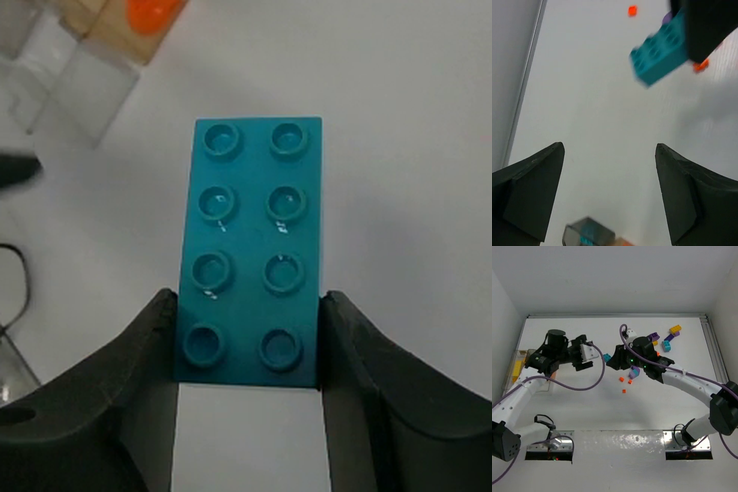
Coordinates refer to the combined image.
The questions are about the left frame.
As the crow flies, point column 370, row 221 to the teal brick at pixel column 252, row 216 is 22.2cm.
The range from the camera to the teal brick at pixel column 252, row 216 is 13.6cm.
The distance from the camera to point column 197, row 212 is 13.7cm.
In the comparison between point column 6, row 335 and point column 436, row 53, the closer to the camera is point column 436, row 53.
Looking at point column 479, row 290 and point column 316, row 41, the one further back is point column 316, row 41.
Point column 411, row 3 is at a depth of 34.6cm.
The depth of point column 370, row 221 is 34.5cm.
